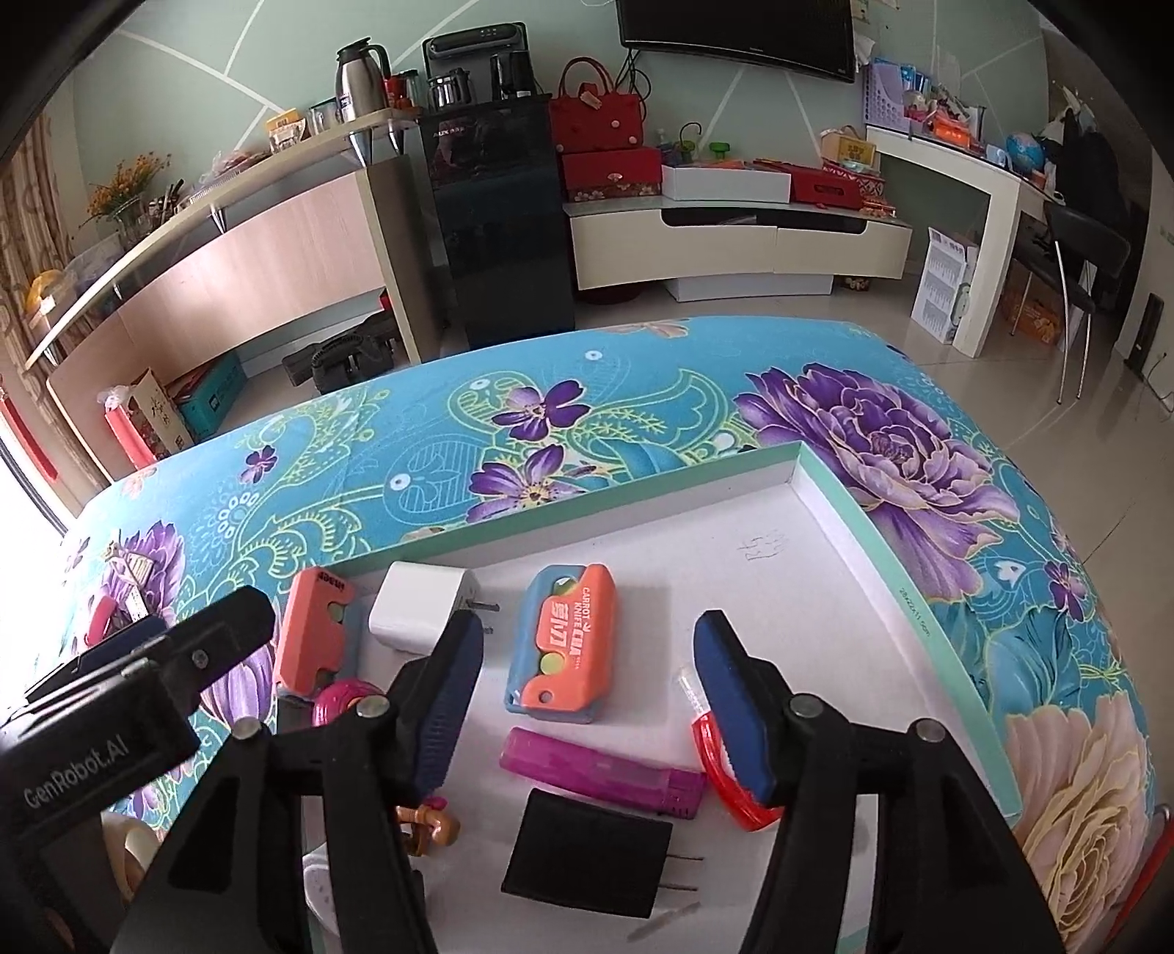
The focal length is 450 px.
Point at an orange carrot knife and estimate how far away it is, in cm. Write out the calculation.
Location: (565, 646)
Edge pixels: (515, 633), (615, 648)
Size in the image = √((615 − 515)² + (648 − 633)²) = 101 px
Physical size ≈ 4.4 cm
Depth = focal length × physical size ÷ size in the image = 450 × 4.4 ÷ 101 = 19.6 cm
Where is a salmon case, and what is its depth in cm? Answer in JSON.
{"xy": [316, 624], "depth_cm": 18.4}
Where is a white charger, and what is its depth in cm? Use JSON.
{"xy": [417, 601], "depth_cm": 19.5}
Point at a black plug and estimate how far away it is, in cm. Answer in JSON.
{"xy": [587, 851], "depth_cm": 11.6}
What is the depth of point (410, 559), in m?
0.222
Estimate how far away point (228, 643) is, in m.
0.095
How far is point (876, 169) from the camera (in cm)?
113.2
